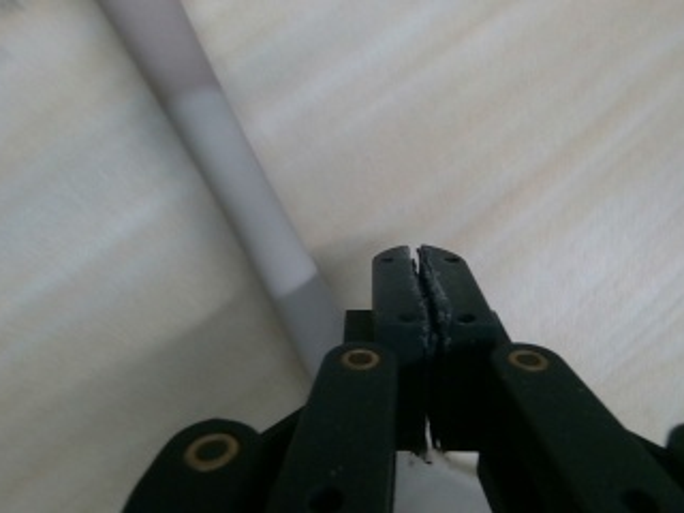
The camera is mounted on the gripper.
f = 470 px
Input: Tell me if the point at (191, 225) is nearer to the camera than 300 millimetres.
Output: yes
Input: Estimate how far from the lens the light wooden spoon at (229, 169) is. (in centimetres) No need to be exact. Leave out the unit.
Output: 12
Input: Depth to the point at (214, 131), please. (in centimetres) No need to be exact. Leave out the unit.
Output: 12
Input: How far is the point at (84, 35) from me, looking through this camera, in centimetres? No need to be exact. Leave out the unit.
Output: 13
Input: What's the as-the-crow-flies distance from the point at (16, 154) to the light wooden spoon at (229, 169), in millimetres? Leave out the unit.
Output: 52
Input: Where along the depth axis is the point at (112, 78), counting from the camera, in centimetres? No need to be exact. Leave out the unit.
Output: 13
